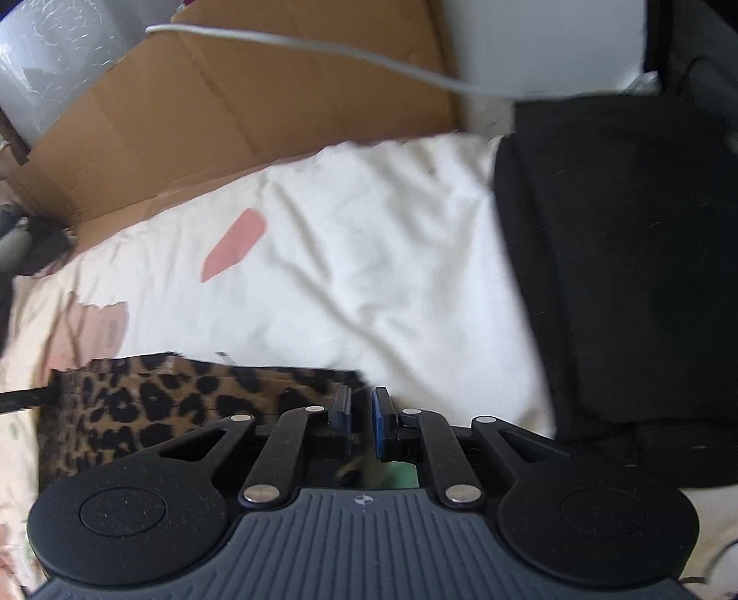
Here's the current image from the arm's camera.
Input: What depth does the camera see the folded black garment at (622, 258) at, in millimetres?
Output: Approx. 132 millimetres
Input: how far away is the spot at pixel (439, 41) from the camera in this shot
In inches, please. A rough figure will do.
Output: Approx. 8 inches
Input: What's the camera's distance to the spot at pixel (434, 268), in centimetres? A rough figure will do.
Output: Approx. 20 centimetres
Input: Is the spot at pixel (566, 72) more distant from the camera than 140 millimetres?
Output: Yes
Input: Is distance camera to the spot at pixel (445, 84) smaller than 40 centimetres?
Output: Yes
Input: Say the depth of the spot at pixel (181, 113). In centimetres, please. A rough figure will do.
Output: Approx. 30 centimetres
